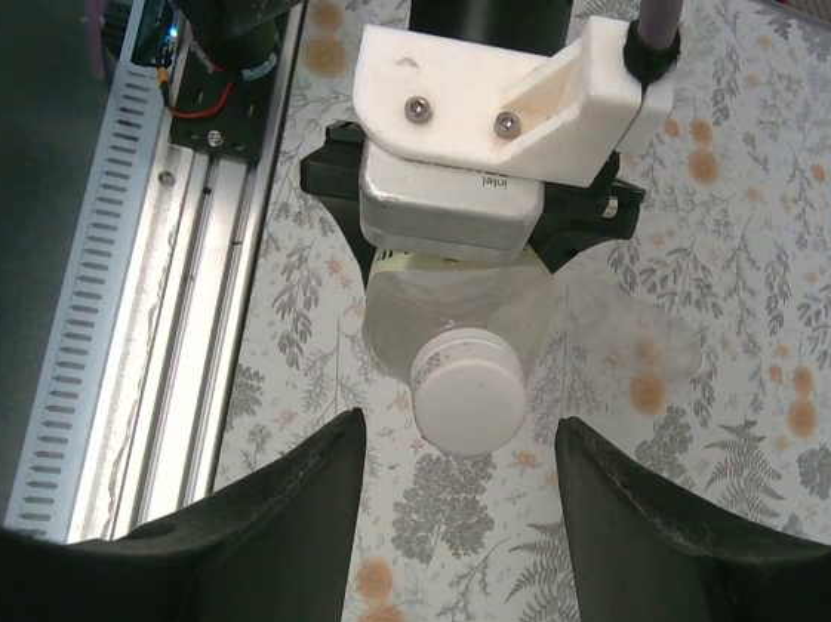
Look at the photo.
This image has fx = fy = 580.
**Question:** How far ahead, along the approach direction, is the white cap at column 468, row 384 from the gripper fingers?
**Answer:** 0.006 m

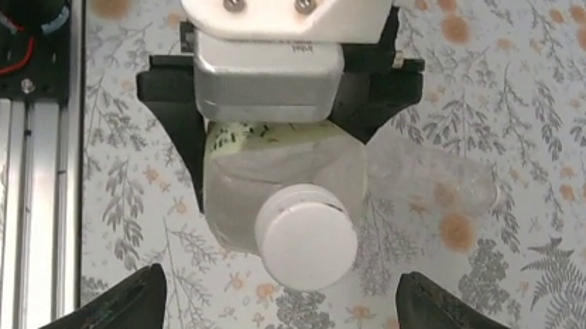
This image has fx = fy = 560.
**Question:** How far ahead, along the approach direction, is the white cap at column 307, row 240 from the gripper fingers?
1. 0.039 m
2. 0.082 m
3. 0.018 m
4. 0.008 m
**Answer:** 3

